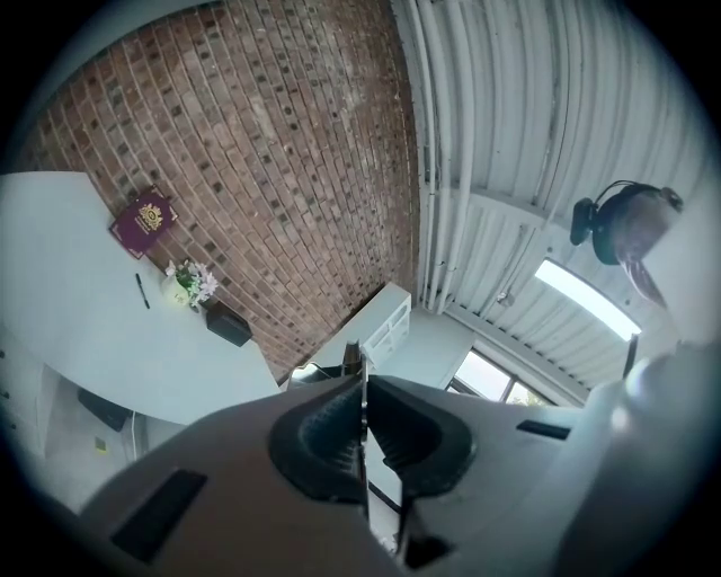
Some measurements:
- range to the spot at pixel column 273, row 250: 2.6 ft
- farther one between the spot at pixel column 470, row 246 and the spot at pixel column 447, row 380: the spot at pixel column 447, row 380
- farther from lens, the spot at pixel column 464, row 211 or the spot at pixel column 509, row 355: the spot at pixel column 509, row 355
- the spot at pixel column 391, row 251 depth (from camera): 5.1 ft
- distance camera to the spot at pixel column 320, row 145: 2.2 ft
